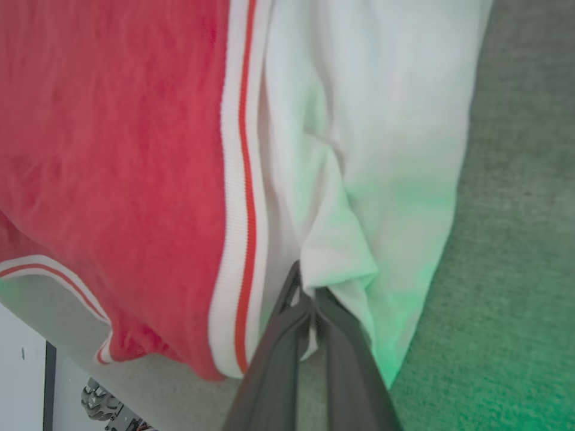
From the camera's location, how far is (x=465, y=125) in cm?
7.4

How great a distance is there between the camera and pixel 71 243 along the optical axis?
156mm

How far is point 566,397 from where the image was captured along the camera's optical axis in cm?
6.8

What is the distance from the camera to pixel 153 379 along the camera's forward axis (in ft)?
0.512

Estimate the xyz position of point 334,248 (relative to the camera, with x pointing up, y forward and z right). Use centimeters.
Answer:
(-0.9, 8.5, 1.3)

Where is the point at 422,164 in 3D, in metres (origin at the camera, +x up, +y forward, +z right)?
(0.014, 0.079, 0.037)

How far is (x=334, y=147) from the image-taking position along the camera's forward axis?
0.293 feet

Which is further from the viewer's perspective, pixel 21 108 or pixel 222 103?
pixel 21 108

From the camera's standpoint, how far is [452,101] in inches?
2.94

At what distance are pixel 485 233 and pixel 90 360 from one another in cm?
22.6

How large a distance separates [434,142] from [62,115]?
0.180 m

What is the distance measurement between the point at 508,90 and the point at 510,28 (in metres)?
0.016

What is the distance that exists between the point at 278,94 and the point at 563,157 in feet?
0.255

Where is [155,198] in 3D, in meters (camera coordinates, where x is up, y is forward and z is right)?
(0.007, 0.126, -0.054)

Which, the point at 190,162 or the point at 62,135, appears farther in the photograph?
the point at 62,135

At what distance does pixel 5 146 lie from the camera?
0.191 meters

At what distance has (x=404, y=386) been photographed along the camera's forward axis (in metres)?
0.090

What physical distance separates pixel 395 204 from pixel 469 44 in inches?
1.76

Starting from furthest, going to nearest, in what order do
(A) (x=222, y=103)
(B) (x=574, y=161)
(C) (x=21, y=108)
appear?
(C) (x=21, y=108)
(A) (x=222, y=103)
(B) (x=574, y=161)

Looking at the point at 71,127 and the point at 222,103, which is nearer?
the point at 222,103

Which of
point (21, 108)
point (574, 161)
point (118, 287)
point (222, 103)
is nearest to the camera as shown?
point (574, 161)

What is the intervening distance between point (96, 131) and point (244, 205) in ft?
0.302

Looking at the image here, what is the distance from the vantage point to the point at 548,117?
2.62 inches
